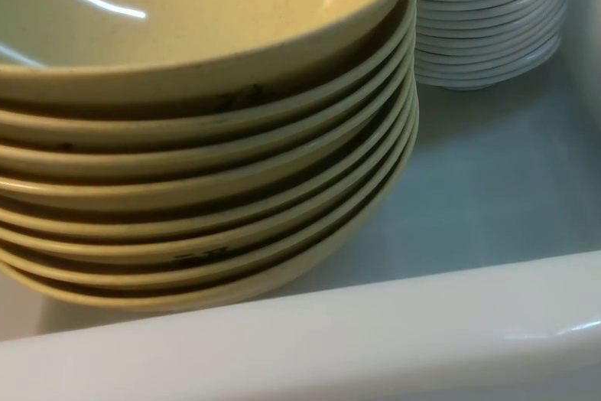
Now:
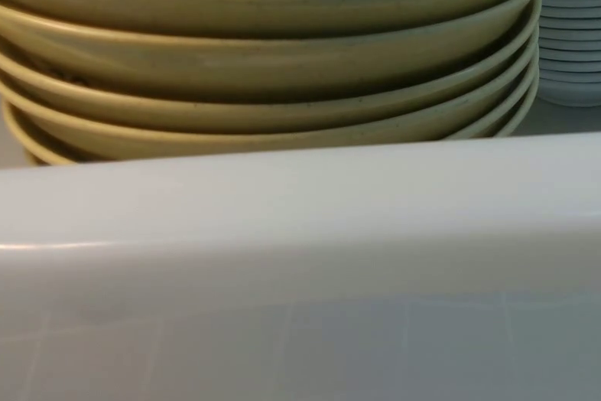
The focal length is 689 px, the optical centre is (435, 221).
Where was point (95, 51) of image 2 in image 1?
[40, 197]
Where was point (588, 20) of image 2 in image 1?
[464, 30]
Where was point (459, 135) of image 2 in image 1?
[349, 202]
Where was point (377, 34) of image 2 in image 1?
[271, 158]
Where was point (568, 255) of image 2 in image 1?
[414, 379]
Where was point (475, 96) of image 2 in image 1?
[360, 171]
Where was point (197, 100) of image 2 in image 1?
[129, 218]
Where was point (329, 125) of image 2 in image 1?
[241, 221]
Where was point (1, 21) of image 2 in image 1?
out of view
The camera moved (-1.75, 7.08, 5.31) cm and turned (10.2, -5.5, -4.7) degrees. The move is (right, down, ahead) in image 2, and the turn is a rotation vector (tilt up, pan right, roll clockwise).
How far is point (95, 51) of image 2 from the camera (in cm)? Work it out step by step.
In image 1: (40, 197)
Lens distortion: small
Corrected for the turn = (40, 197) rotated by (-10.2, 5.5, 4.7) degrees = (120, 290)
Parallax in y = 290 - 51 = 239 px
Pixels from centre = 290 - 221 = 69 px
Depth = (focal length * move down - pixels from centre * move ahead) / parallax = (689 * 7.08 - 69 * 5.31) / 239 = (4878.12 - 366.39) / 239 = 4511.73 / 239 = 18.9 cm
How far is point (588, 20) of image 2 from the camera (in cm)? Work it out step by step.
In image 1: (464, 30)
Lens distortion: small
Corrected for the turn = (464, 30) rotated by (-10.2, 5.5, 4.7) degrees = (539, 162)
Parallax in y = 162 - 20 = 142 px
Pixels from centre = 162 - 221 = -59 px
Depth = (focal length * move down - pixels from centre * move ahead) / parallax = (689 * 7.08 - (-59) * 5.31) / 142 = (4878.12 - (-313.29)) / 142 = 5191.41 / 142 = 36.6 cm
